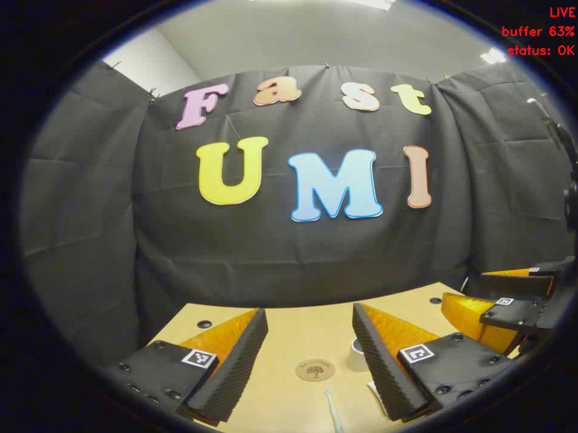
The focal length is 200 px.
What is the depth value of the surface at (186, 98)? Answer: 636 mm.
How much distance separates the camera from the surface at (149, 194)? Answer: 592 mm.
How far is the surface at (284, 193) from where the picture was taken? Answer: 604 mm.
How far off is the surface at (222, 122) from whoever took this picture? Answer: 622 mm.
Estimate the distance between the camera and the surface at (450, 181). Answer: 545 mm.
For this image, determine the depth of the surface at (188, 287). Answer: 605 mm.
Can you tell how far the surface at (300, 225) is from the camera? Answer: 596 mm.
